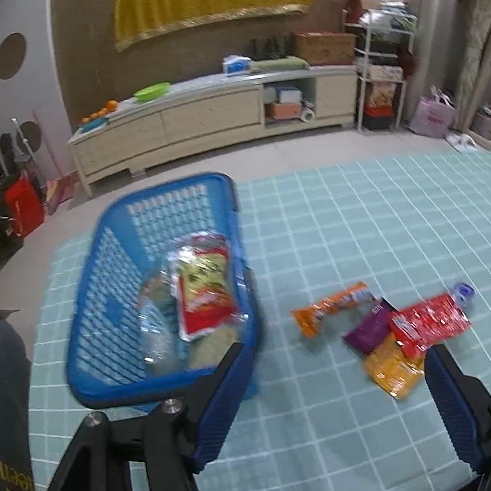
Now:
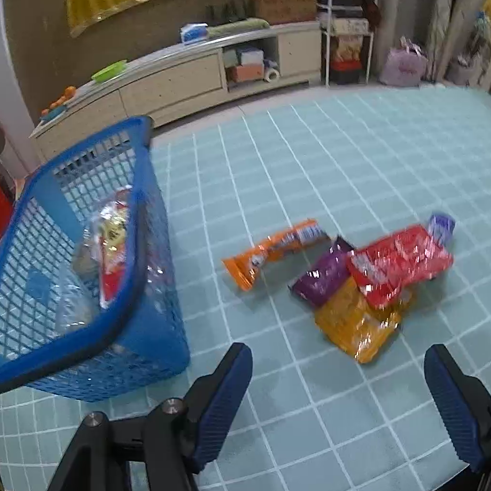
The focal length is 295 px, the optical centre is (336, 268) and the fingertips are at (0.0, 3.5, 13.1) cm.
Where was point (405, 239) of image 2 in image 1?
[434, 304]
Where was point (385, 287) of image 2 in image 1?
[417, 342]
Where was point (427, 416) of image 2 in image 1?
[444, 441]
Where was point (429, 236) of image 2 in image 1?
[453, 302]
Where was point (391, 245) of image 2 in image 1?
[423, 309]
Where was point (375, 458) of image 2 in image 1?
[401, 469]
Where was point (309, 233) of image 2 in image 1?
[361, 295]
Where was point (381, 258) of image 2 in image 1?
[415, 319]
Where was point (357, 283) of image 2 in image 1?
[396, 337]
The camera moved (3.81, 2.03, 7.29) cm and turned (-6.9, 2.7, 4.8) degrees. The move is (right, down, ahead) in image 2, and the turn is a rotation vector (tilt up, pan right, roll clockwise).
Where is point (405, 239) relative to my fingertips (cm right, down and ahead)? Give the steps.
Same point in image 1: (434, 304)
Lens distortion: too large to triangulate
Estimated depth ≈ 27.3 cm
Right of the camera ≈ 6.5 cm
Down from the camera ≈ -2.8 cm
From the fingertips = (right, down, depth) - fingertips = (6.5, -2.8, 27.3) - (0.0, 3.5, 13.1) = (6.5, -6.3, 14.2) cm
Would closing now pinch that exact spot? no
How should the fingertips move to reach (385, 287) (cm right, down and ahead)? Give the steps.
Same point in image 1: (417, 342)
Lens distortion: too large to triangulate
Estimated depth ≈ 24.8 cm
Right of the camera = (x - centre x) * depth / focal length = (385 - 336) * 24.8 / 295 = 4.1 cm
Down from the camera = (y - centre y) * depth / focal length = (287 - 268) * 24.8 / 295 = 1.6 cm
From the fingertips = (right, down, depth) - fingertips = (4.1, 1.6, 24.8) - (0.0, 3.5, 13.1) = (4.1, -1.9, 11.7) cm
Would closing now pinch that exact spot? no
